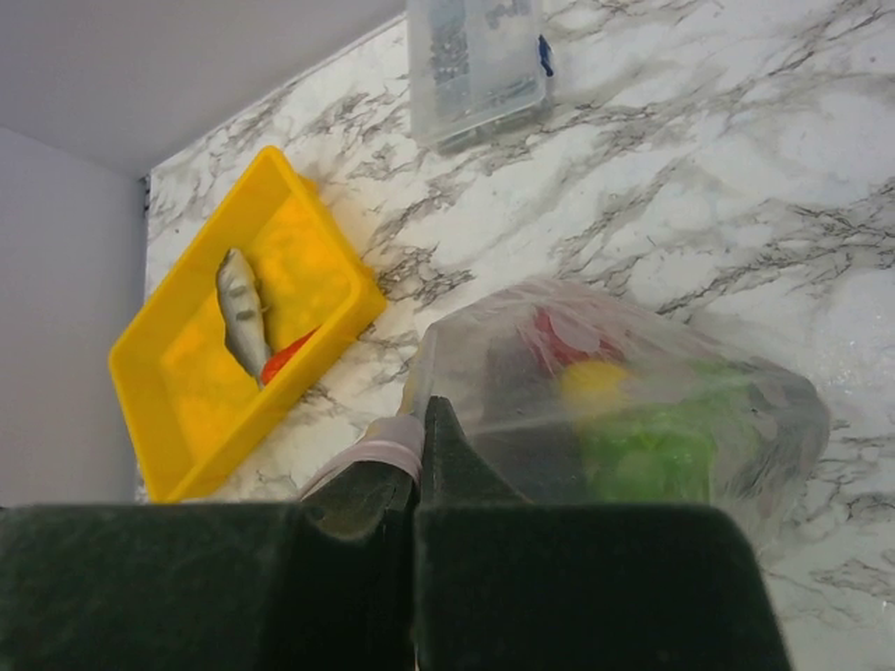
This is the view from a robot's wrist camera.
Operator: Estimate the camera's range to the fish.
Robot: About 63.1 cm.
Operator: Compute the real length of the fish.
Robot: About 15.7 cm.
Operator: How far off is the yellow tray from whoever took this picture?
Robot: About 69.6 cm.
